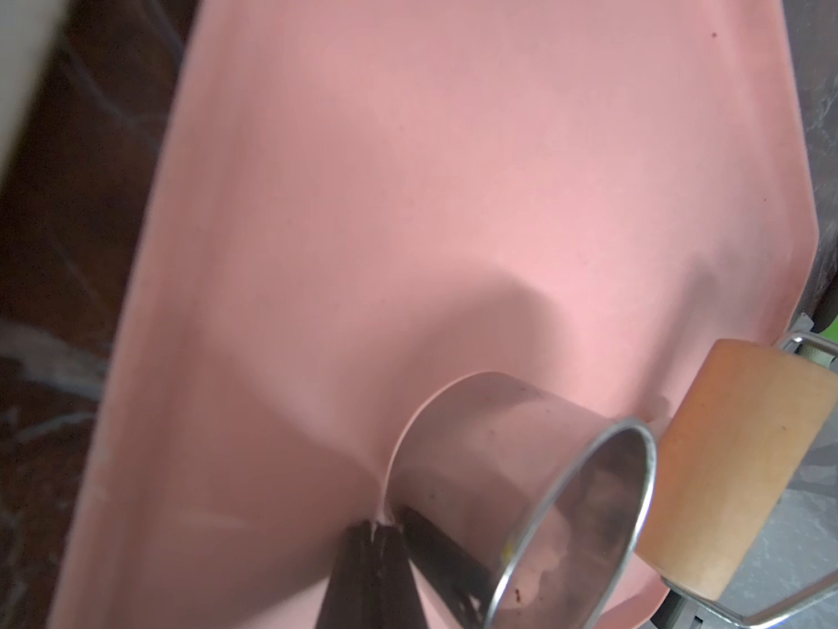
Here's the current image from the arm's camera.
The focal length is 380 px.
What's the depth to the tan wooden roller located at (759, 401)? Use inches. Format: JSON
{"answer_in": 5.7}

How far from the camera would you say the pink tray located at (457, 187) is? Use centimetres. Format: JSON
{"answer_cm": 8.1}

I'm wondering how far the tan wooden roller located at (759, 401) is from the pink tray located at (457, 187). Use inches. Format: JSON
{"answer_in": 6.1}

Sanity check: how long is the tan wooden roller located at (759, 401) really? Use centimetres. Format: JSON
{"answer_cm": 9.4}

